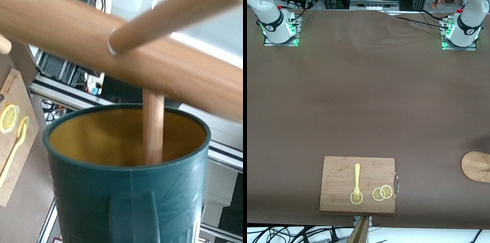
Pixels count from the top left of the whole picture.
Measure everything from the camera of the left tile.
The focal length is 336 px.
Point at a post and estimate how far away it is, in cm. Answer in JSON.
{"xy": [71, 37], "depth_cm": 13.0}
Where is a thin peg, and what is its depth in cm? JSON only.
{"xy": [154, 127], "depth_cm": 15.6}
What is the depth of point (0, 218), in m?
0.945
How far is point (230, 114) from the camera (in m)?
0.146
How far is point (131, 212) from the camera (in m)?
0.124
